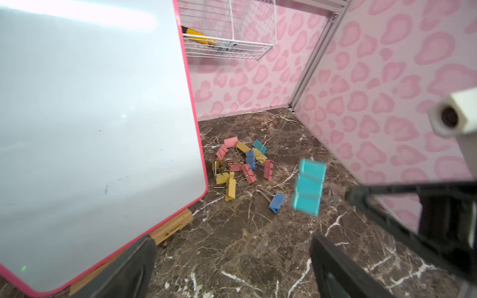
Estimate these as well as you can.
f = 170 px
1. Work out how far left or right the wooden stand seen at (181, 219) is from the claw.
A) left: 10 centimetres
B) right: 10 centimetres
A
